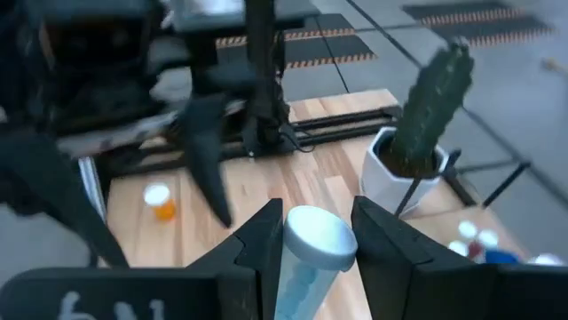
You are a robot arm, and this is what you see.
How long would a straight line from the surface at 298,98 to the surface at 527,191 be? Tell me briefly.

roughly 165 centimetres

Report the depth value at the surface at 236,70. Tell me briefly.

The depth is 20 centimetres.

Camera distance of the surface at 416,73? Tell me briefly.

I'd estimate 264 centimetres.

